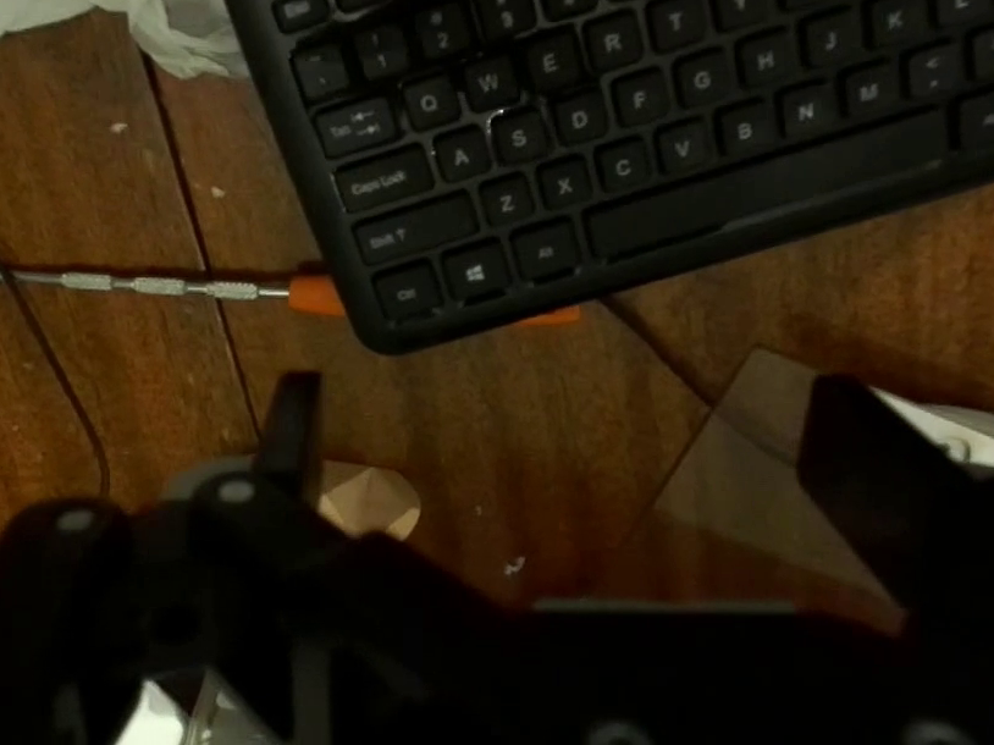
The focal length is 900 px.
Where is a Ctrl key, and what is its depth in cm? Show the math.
Position in the image: (408, 288)
Opposite edges: (380, 300), (436, 284)
Span in pixels = √((436 − 380)² + (300 − 284)²) = 58 px
Physical span ≈ 2.0 cm
Distance = focal length × physical span / span in pixels = 900 × 2.0 / 58 = 31.0 cm
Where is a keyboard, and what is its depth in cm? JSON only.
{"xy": [619, 71], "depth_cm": 27.2}
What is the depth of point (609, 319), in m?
0.33
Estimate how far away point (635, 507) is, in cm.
35.9
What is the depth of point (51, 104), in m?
0.31
